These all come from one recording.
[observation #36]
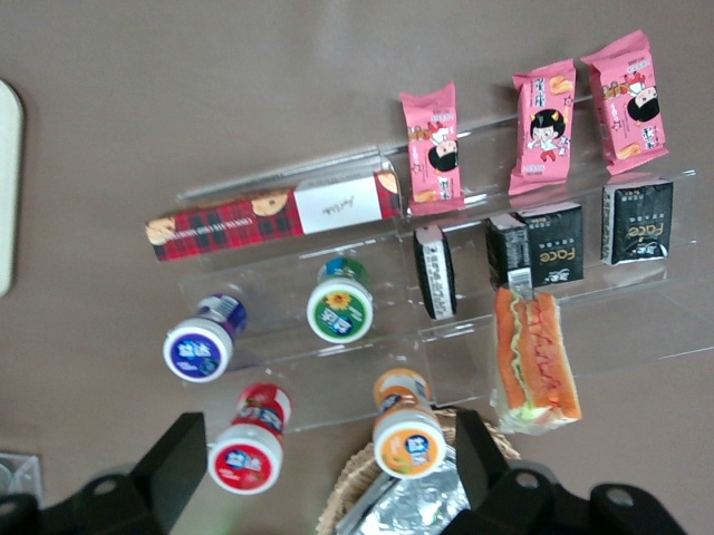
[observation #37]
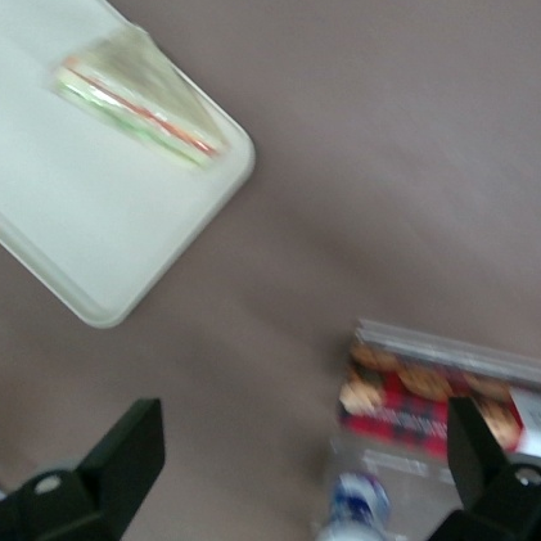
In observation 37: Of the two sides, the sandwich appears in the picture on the left.
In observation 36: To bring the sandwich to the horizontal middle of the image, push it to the left.
